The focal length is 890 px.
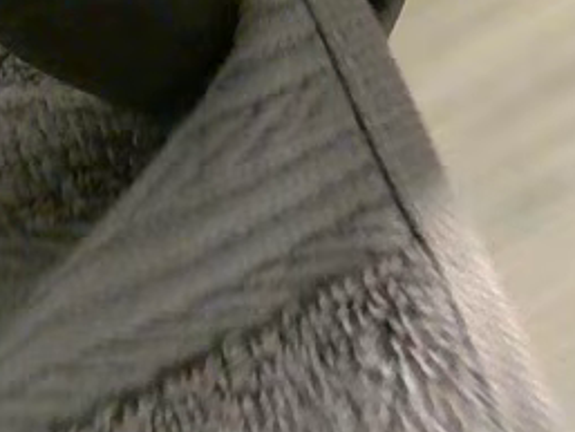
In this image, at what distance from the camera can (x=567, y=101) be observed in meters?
0.587

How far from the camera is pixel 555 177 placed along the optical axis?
1.909 feet

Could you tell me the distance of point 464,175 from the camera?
601 mm

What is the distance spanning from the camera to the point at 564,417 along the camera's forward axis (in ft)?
1.840

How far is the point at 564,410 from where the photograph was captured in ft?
1.840

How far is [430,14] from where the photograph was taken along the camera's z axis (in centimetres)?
62.3

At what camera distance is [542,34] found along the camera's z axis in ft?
1.961
